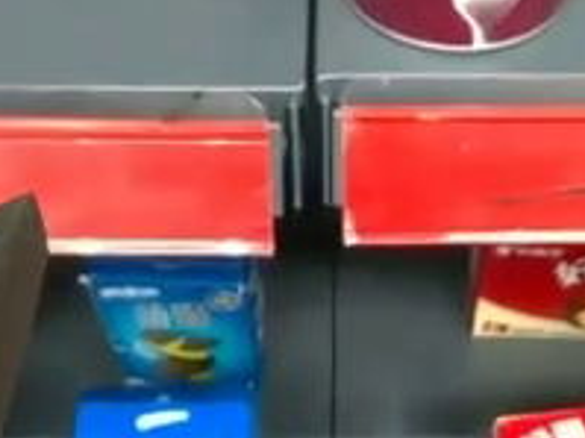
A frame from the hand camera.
Prompt: What's the distance to pixel (512, 204) from the camera position? [cm] Leave out the unit.
Response: 27.5

Prompt: What is the distance between the camera and pixel (271, 307)? [cm] Leave out the unit.
Response: 68.9

Prompt: What's the distance to pixel (224, 368) from the camera position? [cm] Leave out the unit.
Response: 60.4

Prompt: Could you tell me how far apart pixel (101, 174) and pixel (271, 307) really are? [cm] Leave out the unit.
Response: 40.4

Prompt: Please report the distance between the lens and pixel (330, 133). [cm] Leave out the unit.
Response: 29.1

Prompt: Give me the depth of pixel (101, 174). [cm] Leave out the unit.
Response: 29.4

